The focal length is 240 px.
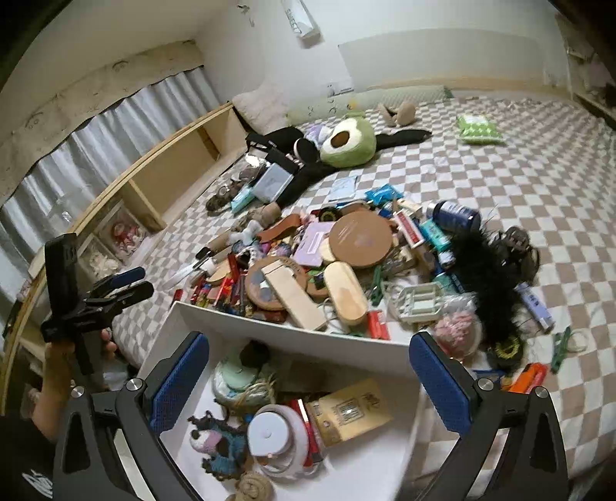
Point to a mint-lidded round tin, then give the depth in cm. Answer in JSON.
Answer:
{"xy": [239, 380], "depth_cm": 25.6}

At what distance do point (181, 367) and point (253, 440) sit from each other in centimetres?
19.6

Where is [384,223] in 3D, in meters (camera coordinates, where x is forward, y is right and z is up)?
(0.344, 0.112, 0.063)

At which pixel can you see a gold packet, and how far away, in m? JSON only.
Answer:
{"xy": [347, 412], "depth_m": 0.191}

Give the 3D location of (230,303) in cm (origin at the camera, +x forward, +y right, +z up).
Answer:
(36.4, -12.7, -6.2)

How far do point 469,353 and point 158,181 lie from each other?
1250 mm

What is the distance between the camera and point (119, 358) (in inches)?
25.07

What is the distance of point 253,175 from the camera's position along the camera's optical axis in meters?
0.678

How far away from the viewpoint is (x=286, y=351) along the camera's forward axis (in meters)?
0.252

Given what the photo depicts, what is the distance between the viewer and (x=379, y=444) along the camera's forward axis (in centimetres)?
18.3

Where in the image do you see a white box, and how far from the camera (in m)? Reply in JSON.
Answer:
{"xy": [293, 339], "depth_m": 0.207}

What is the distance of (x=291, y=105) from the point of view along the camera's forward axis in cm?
121.4

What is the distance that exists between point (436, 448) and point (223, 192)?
2.781 feet

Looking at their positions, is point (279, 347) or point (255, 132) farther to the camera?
point (255, 132)

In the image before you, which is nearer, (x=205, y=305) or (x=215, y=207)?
(x=205, y=305)

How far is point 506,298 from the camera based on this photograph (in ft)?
0.605

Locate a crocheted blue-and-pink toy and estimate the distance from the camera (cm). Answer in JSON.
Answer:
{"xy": [221, 447], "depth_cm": 19.0}

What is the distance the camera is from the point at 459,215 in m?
0.300

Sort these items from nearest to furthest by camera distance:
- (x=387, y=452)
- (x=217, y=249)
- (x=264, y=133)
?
1. (x=387, y=452)
2. (x=217, y=249)
3. (x=264, y=133)

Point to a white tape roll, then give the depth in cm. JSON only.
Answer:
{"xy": [275, 432], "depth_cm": 20.2}

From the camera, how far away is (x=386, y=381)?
0.729 ft

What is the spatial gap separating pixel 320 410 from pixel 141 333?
1.577 ft
